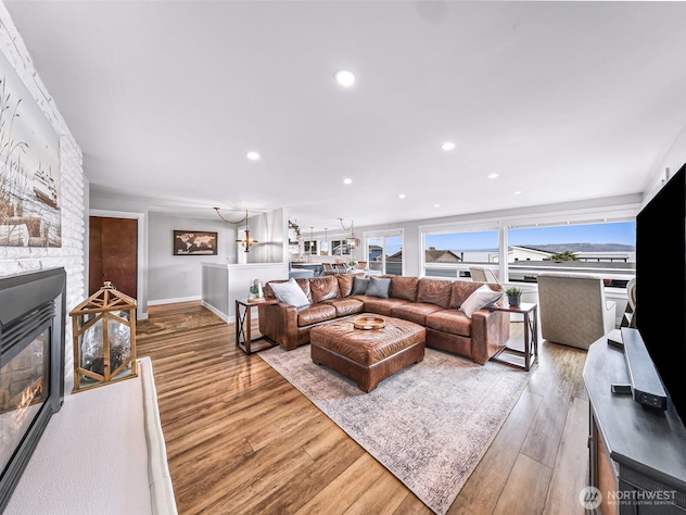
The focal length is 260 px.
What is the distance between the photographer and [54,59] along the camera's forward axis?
1410 mm

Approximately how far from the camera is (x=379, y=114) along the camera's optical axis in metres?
1.95

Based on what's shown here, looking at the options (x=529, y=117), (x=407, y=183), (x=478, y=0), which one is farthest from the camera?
(x=407, y=183)

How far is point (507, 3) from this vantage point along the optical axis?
109 centimetres

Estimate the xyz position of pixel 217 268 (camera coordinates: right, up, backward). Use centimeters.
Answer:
(-257, -23, -523)

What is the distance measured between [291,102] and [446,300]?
3.31 metres

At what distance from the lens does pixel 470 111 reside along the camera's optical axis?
188 cm

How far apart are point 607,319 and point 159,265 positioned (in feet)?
28.4

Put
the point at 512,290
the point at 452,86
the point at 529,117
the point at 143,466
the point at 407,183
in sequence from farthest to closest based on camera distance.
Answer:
1. the point at 407,183
2. the point at 512,290
3. the point at 529,117
4. the point at 452,86
5. the point at 143,466

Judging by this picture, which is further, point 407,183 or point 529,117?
point 407,183

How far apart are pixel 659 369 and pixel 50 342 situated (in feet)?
10.4

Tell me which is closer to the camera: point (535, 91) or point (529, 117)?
point (535, 91)

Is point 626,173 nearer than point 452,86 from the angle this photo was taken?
No

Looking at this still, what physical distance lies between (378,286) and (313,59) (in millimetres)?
3628

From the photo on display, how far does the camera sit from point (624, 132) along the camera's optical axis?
2.19 meters

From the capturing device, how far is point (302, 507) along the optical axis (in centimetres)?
129

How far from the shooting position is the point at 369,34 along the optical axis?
4.05 feet

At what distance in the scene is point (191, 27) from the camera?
1207 millimetres

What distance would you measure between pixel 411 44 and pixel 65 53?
1.85 meters

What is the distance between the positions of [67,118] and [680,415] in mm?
3807

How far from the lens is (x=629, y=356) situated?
1.29 metres

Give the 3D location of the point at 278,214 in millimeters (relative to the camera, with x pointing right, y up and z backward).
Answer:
(-1513, 1009, -5991)

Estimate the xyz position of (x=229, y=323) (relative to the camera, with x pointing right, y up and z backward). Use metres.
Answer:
(-2.05, -1.19, -4.60)
